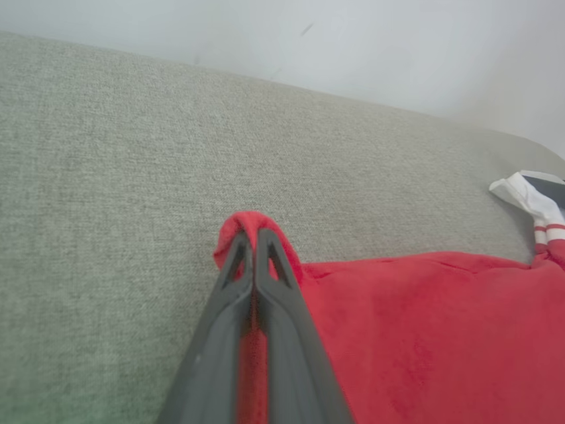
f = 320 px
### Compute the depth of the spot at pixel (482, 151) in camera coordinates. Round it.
0.35 meters.

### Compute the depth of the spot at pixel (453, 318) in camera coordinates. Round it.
0.15 meters.

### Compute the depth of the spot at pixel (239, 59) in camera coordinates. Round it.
0.39 meters.

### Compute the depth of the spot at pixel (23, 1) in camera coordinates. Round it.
0.27 meters.

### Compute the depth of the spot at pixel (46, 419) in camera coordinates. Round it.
0.07 meters.

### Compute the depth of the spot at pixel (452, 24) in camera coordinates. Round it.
0.47 meters.

